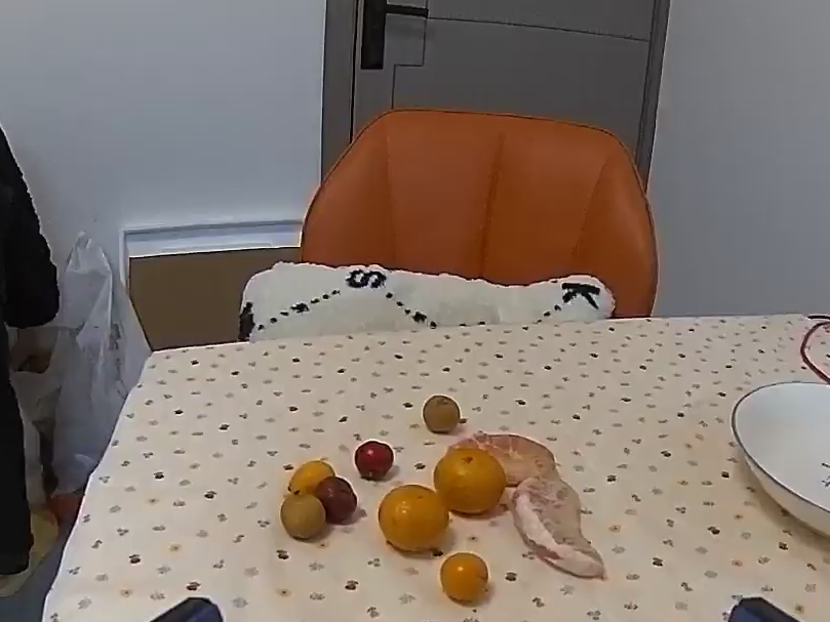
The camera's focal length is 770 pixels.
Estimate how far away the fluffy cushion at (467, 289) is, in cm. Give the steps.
Actual size ~ 45.7 cm
Endpoints: (243, 302), (601, 282)
Apparent size = sqrt((601 - 243)**2 + (302 - 282)**2) = 359 px
Distance = focal length * actual size / apparent size = 770 * 45.7 / 359 = 98.0 cm
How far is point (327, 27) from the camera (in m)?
1.578
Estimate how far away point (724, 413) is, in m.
0.604
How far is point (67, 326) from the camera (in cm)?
148.2
